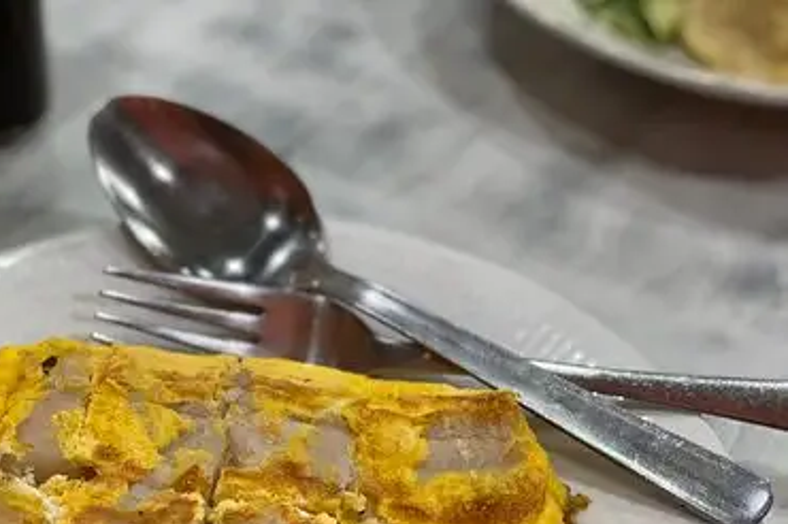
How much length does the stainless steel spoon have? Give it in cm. around 21.0cm
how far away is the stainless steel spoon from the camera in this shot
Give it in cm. around 66.8cm
